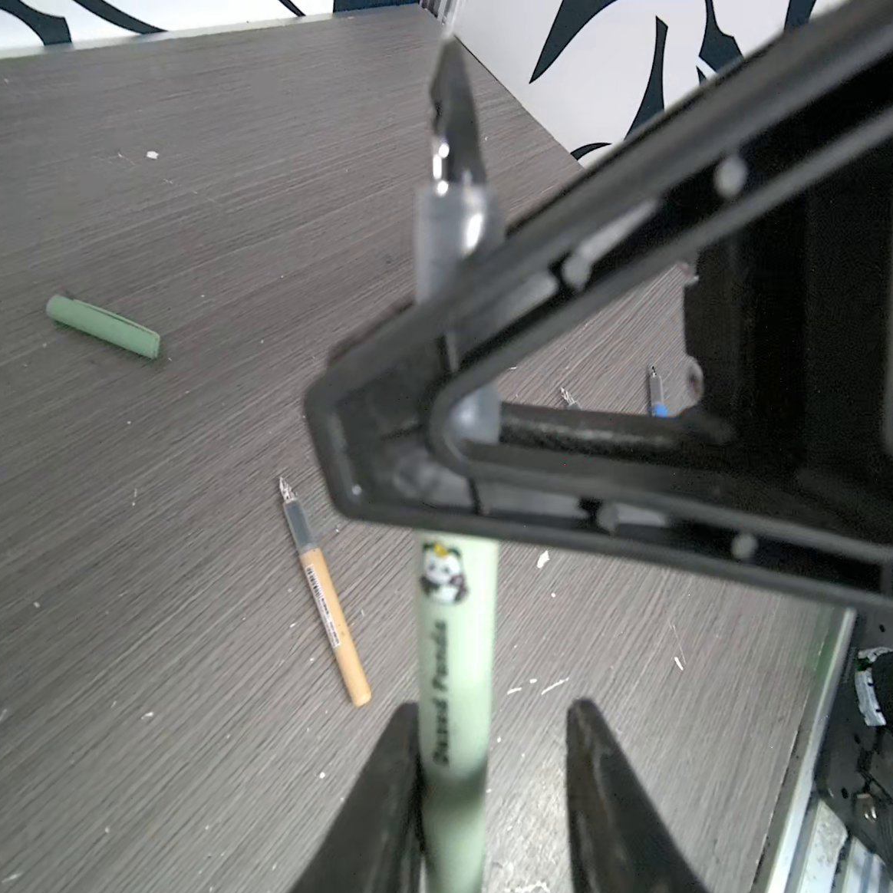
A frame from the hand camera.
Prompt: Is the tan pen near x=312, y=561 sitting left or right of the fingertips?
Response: left

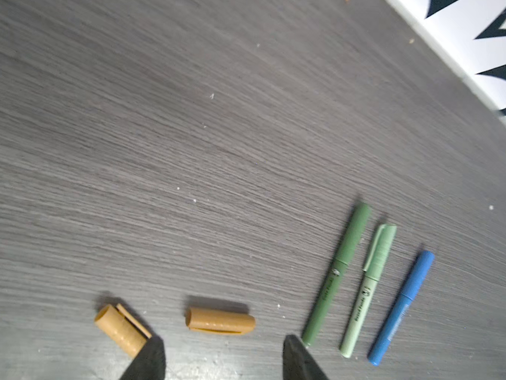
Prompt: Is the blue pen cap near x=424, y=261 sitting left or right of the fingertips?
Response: right

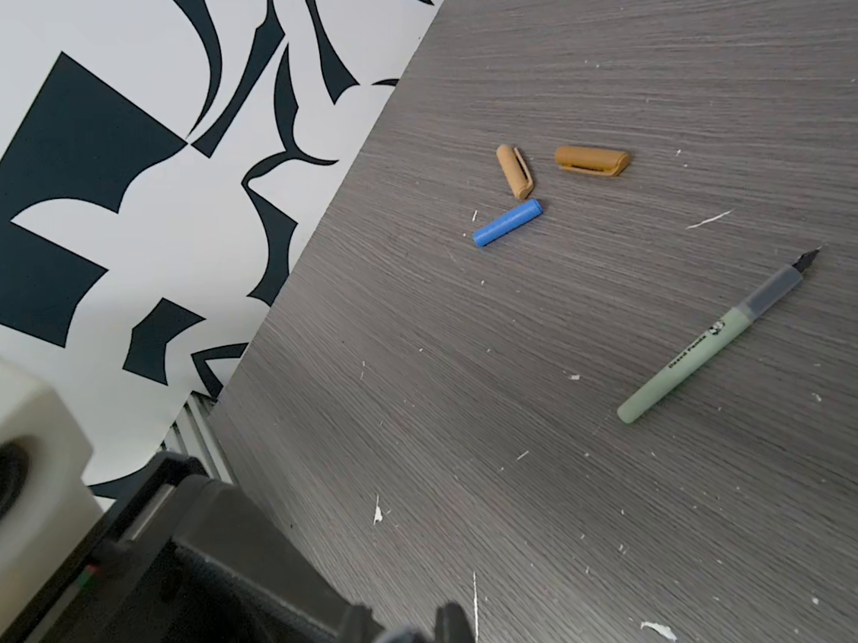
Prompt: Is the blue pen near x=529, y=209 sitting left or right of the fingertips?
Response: right

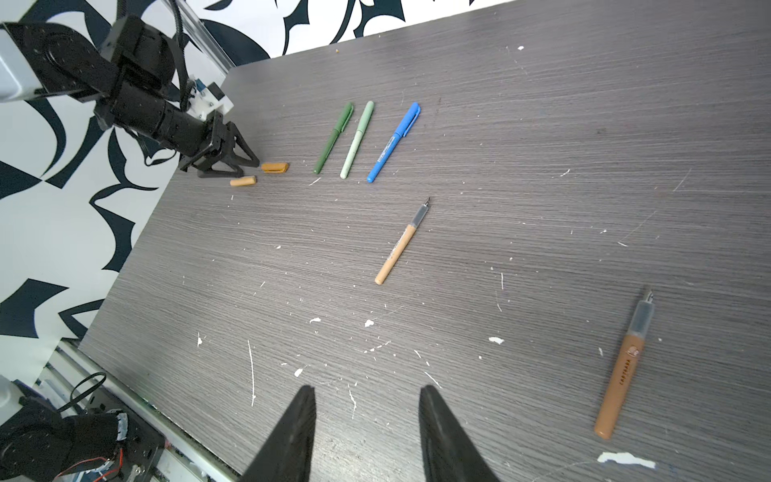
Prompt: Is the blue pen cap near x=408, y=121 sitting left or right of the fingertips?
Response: right

